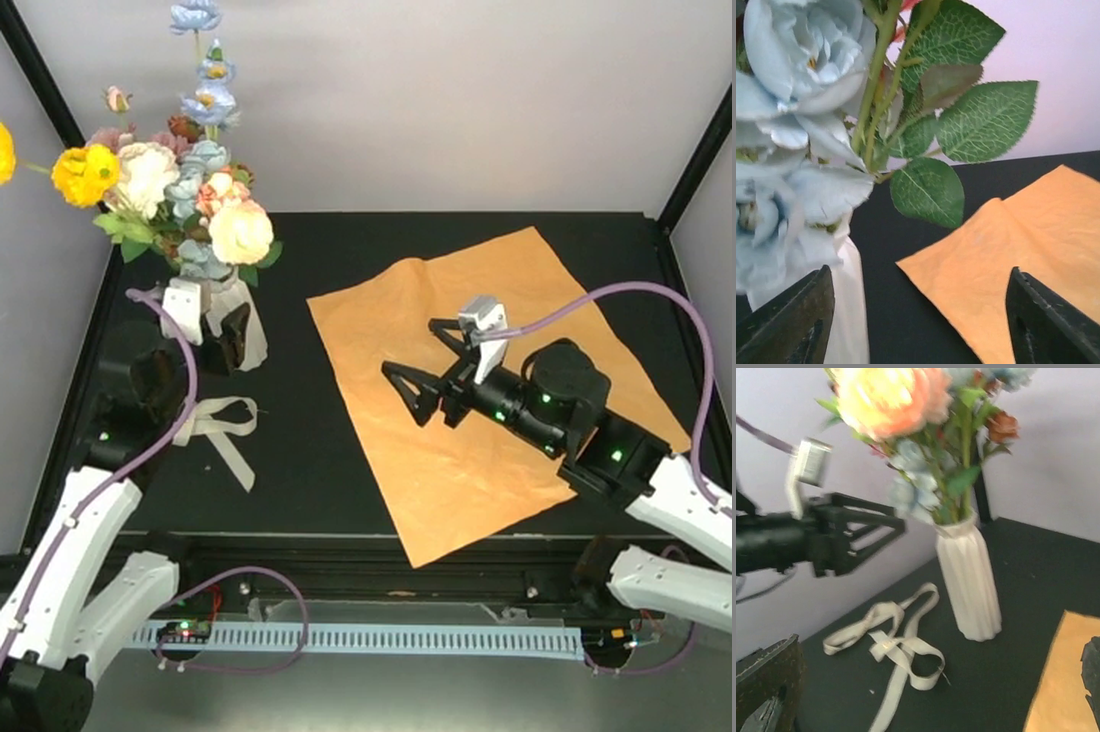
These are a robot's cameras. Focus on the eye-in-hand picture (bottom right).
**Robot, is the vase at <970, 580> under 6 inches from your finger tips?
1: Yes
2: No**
2: No

